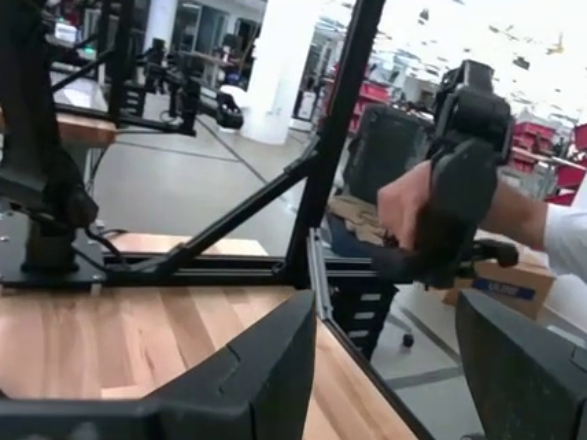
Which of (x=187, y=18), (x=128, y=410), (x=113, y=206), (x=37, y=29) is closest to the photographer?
(x=128, y=410)

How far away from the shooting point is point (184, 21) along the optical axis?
15.784 ft

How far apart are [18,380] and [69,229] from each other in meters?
0.209

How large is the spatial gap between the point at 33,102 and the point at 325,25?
504.0 cm

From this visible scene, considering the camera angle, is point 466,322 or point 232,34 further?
point 232,34

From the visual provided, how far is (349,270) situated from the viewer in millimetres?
858

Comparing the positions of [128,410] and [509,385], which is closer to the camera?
[128,410]

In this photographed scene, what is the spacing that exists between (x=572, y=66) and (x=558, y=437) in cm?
509.3

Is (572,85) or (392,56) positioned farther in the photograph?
(392,56)

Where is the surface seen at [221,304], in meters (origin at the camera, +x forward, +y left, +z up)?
(0.678, 0.105, -0.127)

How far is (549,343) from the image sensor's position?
70 millimetres

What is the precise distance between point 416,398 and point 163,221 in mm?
1830

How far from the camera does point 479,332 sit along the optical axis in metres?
0.085

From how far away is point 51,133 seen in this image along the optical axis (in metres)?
0.551

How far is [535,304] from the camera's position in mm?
3138

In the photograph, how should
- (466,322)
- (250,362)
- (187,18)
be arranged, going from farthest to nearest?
(187,18), (466,322), (250,362)

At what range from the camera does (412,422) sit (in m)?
0.517

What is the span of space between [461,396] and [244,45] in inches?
167.14

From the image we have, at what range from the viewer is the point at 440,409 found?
6.553ft

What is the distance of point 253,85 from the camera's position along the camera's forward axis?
5.171 metres

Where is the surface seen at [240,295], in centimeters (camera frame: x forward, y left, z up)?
(71.7, 8.1, -12.0)

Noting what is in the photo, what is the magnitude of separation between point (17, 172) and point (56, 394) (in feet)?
0.867

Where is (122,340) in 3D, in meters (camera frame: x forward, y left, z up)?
(0.551, 0.200, -0.144)
